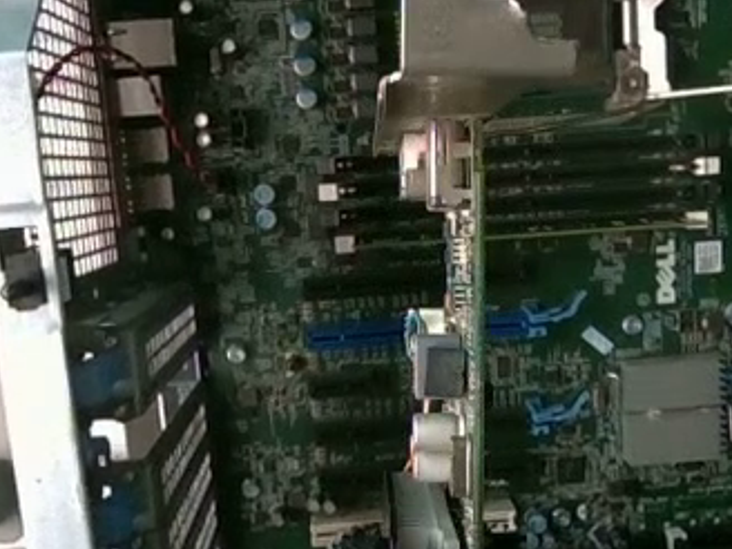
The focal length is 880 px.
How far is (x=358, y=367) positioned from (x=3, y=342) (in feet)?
0.58

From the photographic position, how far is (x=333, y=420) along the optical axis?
1.208 ft

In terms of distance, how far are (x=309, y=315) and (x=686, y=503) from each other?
182 millimetres

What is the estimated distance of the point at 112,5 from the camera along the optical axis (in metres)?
0.34

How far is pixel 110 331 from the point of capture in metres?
0.25

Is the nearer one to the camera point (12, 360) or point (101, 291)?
point (12, 360)

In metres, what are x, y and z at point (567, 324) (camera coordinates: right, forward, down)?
(0.084, 0.364, 0.021)

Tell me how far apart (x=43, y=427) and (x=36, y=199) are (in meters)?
0.06

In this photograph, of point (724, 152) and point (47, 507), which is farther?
point (724, 152)

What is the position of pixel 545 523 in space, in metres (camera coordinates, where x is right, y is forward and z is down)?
(0.077, 0.369, 0.106)

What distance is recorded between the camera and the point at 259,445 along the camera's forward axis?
0.37 metres

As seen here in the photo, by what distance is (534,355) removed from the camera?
0.37m

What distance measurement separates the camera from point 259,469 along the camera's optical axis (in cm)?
37.2

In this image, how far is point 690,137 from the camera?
1.149ft

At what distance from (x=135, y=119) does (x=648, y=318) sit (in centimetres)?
22.1

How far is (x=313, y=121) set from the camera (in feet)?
1.16

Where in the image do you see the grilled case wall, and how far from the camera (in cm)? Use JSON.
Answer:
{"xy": [3, 99], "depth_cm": 20.4}

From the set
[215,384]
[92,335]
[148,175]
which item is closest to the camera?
[92,335]

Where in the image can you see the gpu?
(442,480)
